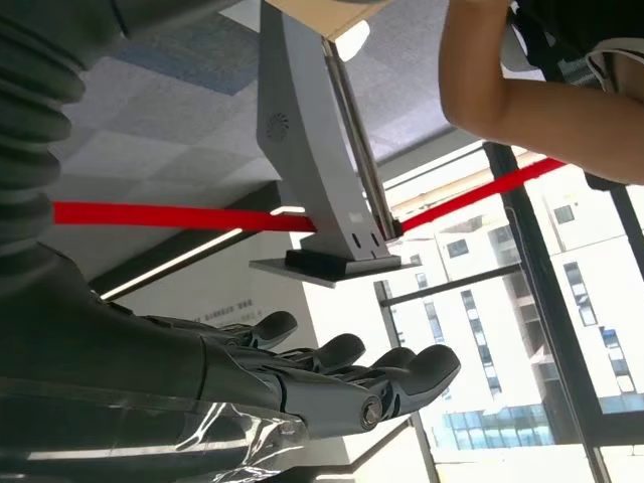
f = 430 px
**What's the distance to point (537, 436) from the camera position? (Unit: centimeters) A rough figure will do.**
339 cm

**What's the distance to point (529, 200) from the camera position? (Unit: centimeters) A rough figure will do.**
322 cm

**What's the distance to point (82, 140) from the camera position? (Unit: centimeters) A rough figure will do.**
217 cm

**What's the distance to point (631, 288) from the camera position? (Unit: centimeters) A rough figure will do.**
285 cm

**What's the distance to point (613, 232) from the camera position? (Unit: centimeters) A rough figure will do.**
293 cm

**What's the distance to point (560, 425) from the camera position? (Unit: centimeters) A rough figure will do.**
330 cm

